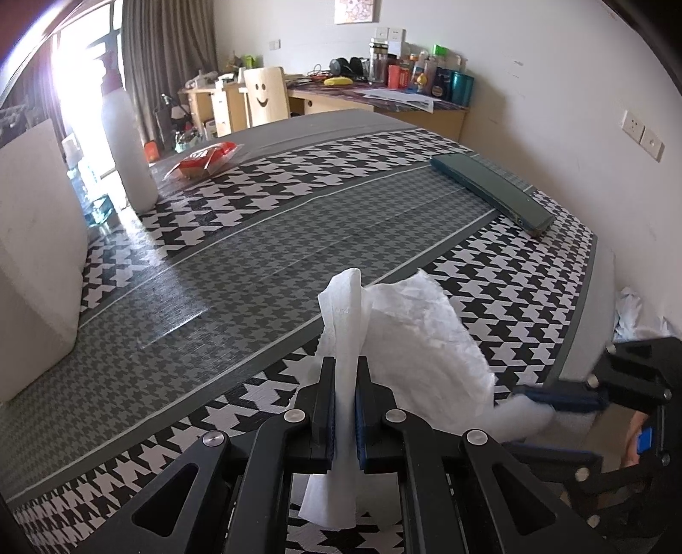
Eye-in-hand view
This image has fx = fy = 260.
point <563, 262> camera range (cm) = 19.7
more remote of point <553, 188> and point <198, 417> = point <553, 188>
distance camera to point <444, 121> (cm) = 77.0
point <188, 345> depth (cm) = 13.0
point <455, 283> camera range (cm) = 16.8
